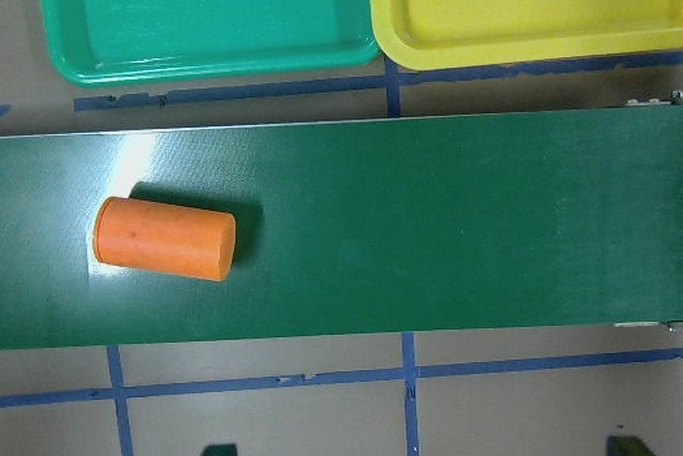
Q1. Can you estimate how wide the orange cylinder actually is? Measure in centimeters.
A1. 4.4cm

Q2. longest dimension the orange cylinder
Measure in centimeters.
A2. 9.0cm

